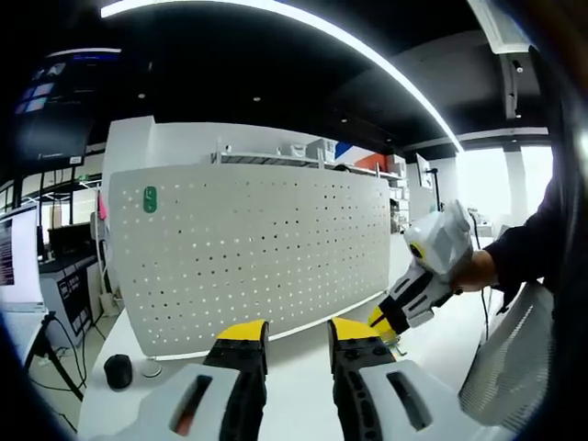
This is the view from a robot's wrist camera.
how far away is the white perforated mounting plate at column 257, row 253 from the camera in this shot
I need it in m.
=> That's 0.36 m.
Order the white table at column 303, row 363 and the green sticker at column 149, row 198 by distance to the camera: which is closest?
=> Pretty sure it's the green sticker.
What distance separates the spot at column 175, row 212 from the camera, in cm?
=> Looks like 28 cm.
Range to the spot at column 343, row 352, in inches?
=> It's about 3 in away.
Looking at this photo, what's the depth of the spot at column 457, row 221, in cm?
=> Somewhere near 14 cm.
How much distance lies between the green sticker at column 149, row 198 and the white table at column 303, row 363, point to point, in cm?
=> 40 cm
